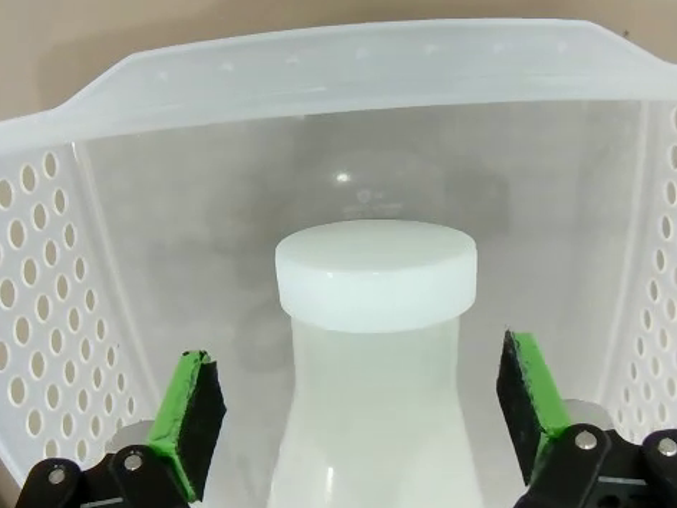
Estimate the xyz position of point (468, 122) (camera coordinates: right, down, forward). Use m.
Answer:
(0.038, -0.039, 0.148)

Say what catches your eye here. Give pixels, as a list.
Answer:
- white mesh basket [6,300]

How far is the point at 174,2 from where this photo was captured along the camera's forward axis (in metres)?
0.132

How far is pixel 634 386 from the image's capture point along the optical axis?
174mm

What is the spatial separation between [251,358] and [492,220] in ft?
0.324

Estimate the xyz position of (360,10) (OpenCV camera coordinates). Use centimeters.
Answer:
(0.6, -6.7, 13.3)

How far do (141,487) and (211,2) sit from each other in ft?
0.404

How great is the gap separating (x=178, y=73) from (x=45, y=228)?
0.317ft

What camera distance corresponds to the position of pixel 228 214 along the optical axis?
162 millimetres

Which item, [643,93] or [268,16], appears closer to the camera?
[643,93]

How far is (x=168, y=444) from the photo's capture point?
0.100 metres

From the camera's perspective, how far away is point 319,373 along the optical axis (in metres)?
0.129

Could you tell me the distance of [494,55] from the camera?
0.228 feet

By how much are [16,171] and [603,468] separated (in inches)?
6.28

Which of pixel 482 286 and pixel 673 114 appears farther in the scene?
pixel 482 286

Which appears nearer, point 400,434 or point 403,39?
point 403,39

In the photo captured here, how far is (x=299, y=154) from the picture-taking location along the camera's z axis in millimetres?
153

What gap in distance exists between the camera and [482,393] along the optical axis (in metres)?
0.197
